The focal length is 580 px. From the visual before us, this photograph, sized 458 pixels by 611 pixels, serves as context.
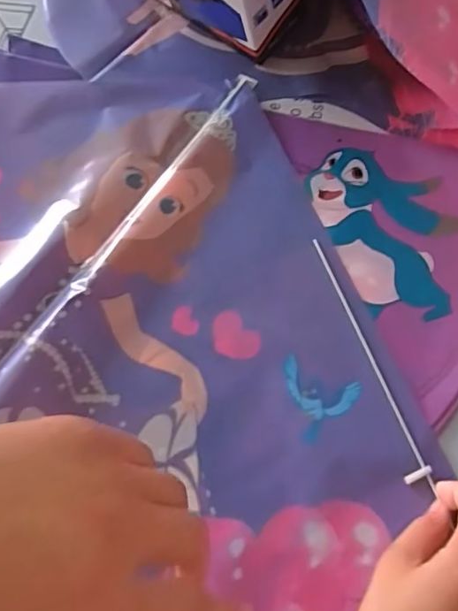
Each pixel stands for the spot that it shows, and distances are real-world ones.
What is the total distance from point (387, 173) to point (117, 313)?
9.14 inches

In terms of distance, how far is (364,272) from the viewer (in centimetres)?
42.2

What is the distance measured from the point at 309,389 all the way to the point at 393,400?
5.7cm

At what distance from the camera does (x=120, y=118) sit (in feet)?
1.62

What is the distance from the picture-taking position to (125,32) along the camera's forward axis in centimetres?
52.2

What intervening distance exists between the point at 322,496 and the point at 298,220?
19.2 centimetres

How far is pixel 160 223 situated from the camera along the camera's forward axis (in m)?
0.45

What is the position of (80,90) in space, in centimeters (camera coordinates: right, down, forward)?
(-12.9, -19.0, 50.7)

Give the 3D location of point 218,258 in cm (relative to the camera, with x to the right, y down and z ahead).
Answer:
(-0.7, -3.7, 44.0)

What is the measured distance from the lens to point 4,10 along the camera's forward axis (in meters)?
0.56

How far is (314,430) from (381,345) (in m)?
0.07

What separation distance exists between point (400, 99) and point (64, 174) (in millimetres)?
286

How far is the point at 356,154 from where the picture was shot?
0.46m

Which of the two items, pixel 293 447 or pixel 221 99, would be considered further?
pixel 221 99

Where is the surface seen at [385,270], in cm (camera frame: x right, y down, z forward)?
(11.6, -2.7, 42.3)

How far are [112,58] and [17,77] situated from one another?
0.08 m

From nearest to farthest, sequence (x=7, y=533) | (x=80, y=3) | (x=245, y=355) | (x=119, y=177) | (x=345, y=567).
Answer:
(x=7, y=533)
(x=345, y=567)
(x=245, y=355)
(x=119, y=177)
(x=80, y=3)

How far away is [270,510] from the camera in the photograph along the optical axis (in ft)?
1.26

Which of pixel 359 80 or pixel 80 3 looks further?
pixel 80 3

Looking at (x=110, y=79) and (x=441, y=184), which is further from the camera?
(x=110, y=79)

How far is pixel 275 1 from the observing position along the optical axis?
0.44m

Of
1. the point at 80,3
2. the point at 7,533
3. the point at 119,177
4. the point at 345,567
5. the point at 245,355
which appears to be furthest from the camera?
the point at 80,3

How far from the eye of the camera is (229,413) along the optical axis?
1.338 feet
